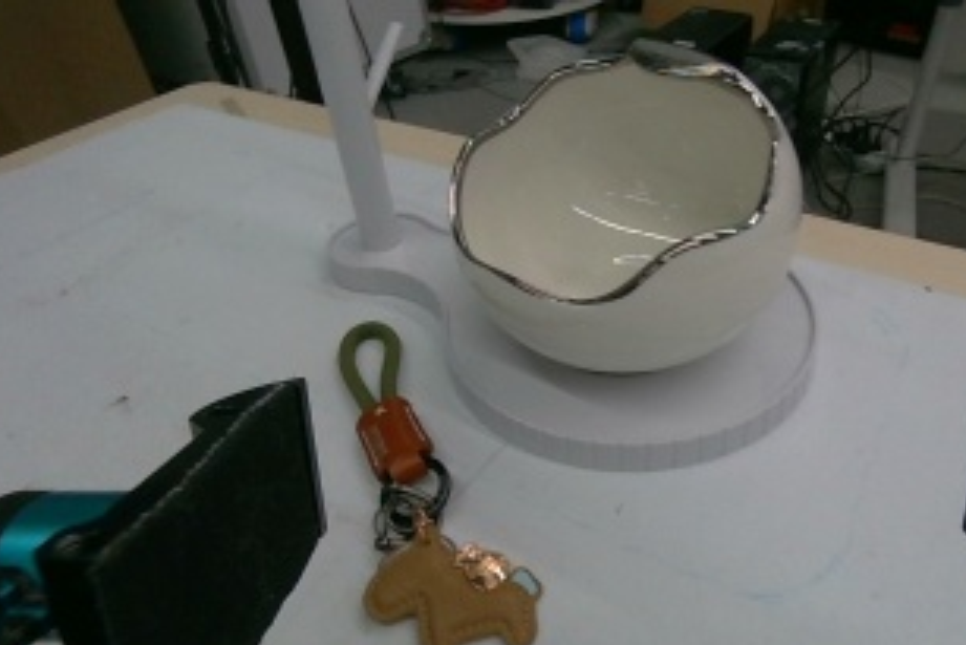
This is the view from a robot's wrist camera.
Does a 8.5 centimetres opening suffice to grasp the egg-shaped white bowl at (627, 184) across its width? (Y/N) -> N
